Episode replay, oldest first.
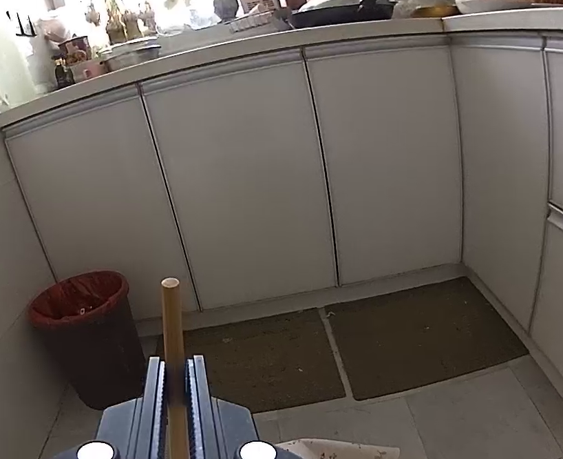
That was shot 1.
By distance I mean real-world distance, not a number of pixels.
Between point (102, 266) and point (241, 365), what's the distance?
47.6 centimeters

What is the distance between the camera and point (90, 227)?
106.4 centimeters

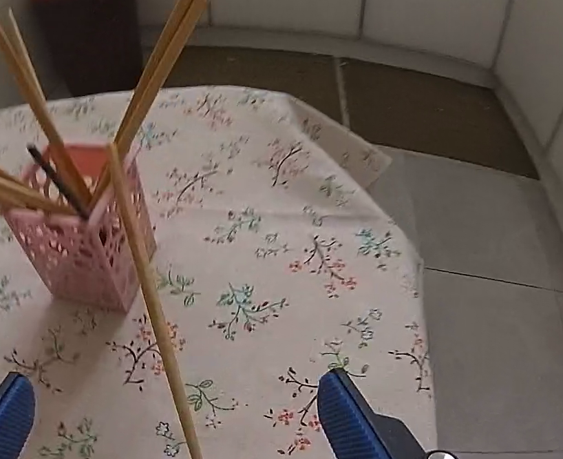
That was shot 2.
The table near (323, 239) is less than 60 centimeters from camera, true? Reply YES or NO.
YES

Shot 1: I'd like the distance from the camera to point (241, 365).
108.2 centimeters

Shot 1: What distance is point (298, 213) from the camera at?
112.1 centimeters

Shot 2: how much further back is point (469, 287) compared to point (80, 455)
45.4 centimeters

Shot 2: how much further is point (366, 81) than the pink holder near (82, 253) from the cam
83.7 centimeters

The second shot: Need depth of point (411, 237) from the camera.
73.0 centimeters

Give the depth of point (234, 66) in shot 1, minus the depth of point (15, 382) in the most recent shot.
87.8 centimeters

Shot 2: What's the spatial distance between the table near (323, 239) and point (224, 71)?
82.5 centimeters

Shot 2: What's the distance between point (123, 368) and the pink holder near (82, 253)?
8.5 centimeters

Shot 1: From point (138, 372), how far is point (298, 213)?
59.1 centimeters

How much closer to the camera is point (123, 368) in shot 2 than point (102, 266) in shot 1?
84.8 centimeters

